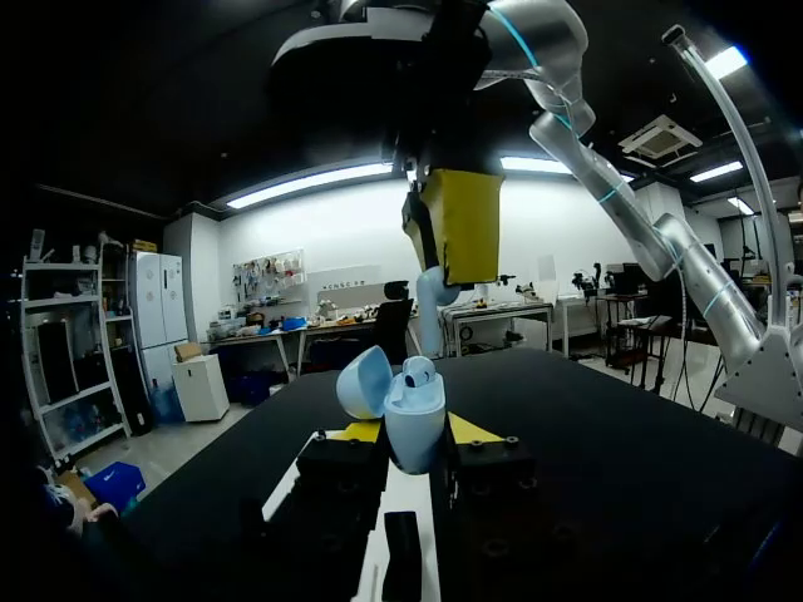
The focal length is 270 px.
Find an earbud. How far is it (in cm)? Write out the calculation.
Pixel: (417, 369)
Endpoints: (403, 371), (436, 371)
Size in the image = 436 - 403 = 33 px
Physical size ≈ 1.4 cm
Depth = focal length · physical size / size in the image = 270 · 1.4 / 33 = 11.5 cm
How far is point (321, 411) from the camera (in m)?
0.425
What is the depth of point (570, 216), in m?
3.048
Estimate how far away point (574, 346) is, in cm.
316.7
